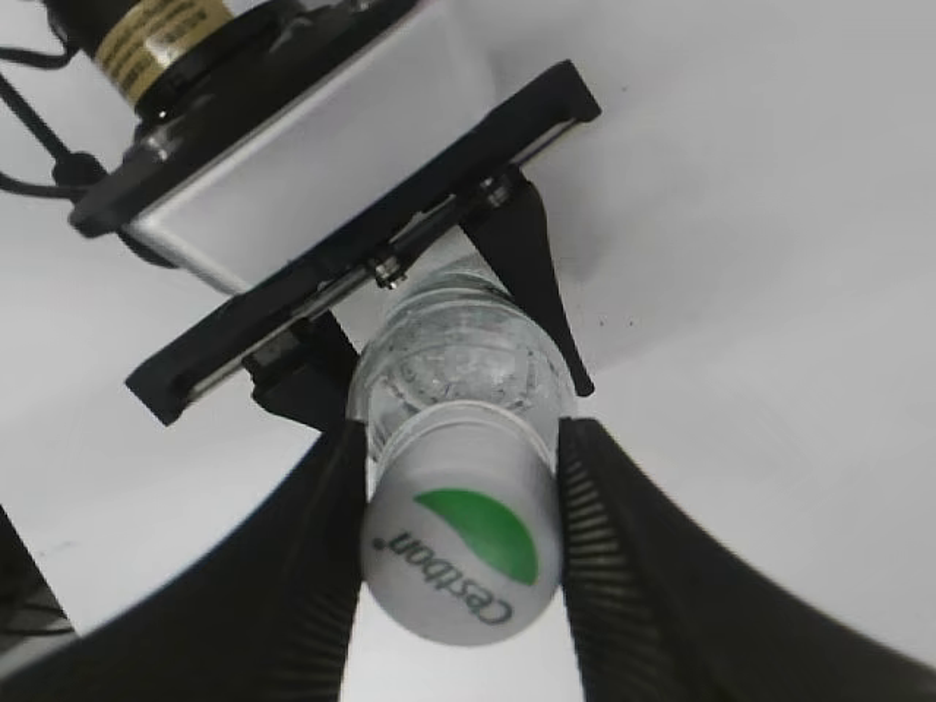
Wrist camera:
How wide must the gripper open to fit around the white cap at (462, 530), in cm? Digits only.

2.8

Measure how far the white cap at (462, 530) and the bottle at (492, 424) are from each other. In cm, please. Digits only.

1.8

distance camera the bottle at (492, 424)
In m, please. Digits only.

0.110

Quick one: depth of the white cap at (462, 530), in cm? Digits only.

9.9

